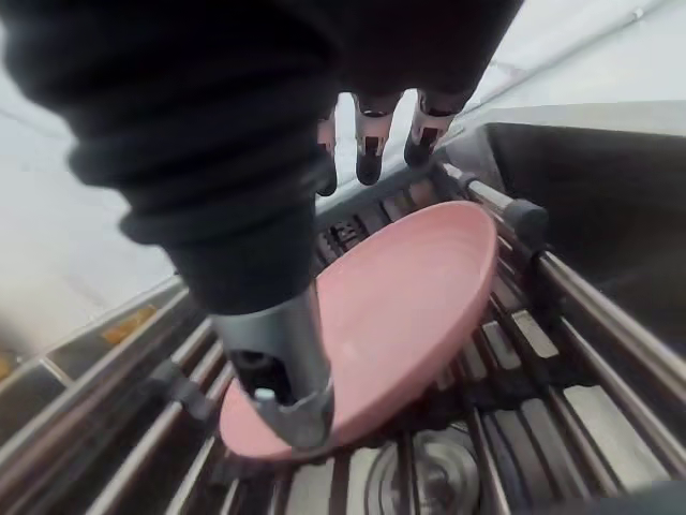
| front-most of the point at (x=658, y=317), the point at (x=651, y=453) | the point at (x=651, y=453) |
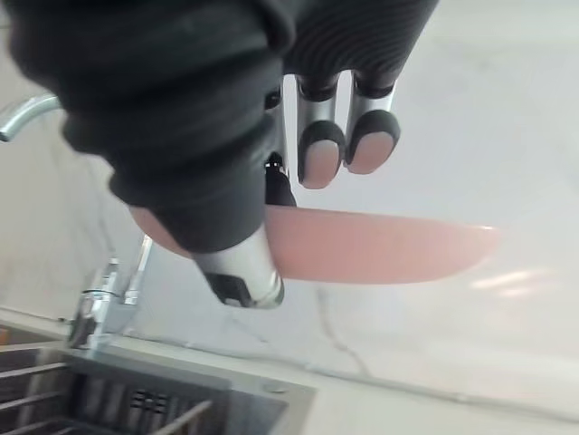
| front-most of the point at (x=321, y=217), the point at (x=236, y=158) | the point at (x=236, y=158) |
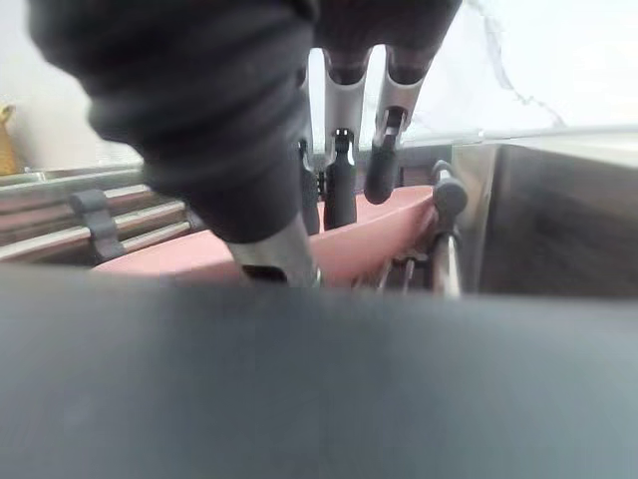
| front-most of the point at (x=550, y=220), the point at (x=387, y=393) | the point at (x=387, y=393) |
